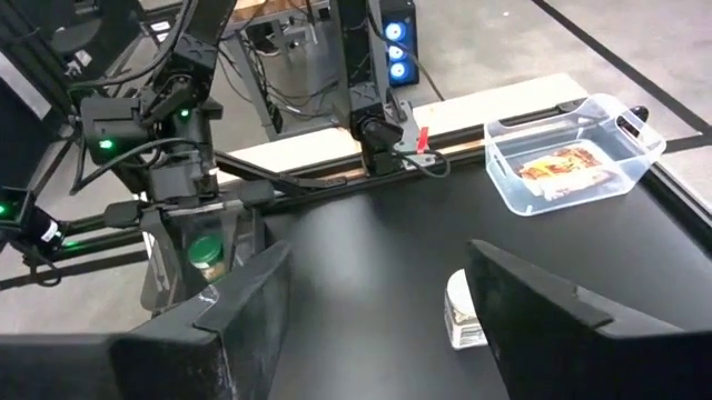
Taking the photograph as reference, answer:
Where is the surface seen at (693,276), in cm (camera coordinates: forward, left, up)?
(42.5, -40.2, -9.2)

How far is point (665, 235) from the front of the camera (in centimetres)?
46.5

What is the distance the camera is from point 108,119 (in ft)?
1.275

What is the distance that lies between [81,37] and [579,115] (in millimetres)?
2735

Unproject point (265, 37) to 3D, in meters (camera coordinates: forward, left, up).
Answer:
(2.704, 0.662, 1.211)

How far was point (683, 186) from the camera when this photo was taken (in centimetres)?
49.0

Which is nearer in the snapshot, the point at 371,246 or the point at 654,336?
the point at 654,336

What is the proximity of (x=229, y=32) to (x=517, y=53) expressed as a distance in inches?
71.32

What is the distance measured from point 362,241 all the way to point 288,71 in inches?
88.35

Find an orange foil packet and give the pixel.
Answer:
[562, 167]

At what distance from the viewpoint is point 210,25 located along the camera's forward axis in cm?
37.2

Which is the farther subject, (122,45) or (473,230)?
(122,45)

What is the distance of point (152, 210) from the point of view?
0.418 m

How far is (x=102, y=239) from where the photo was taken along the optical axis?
632mm

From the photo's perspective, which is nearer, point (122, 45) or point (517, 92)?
point (517, 92)

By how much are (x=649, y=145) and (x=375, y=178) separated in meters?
0.383

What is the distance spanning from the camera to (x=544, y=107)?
67.1cm

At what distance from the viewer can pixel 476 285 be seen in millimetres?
98
